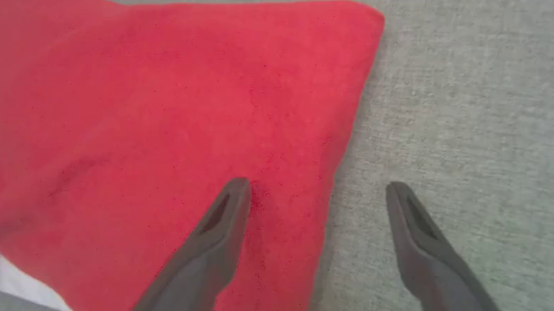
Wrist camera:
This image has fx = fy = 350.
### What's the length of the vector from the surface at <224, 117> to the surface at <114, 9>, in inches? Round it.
Approx. 3 inches

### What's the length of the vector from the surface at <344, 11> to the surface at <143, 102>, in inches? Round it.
Approx. 4 inches

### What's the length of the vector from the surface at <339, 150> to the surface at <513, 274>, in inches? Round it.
Approx. 3 inches

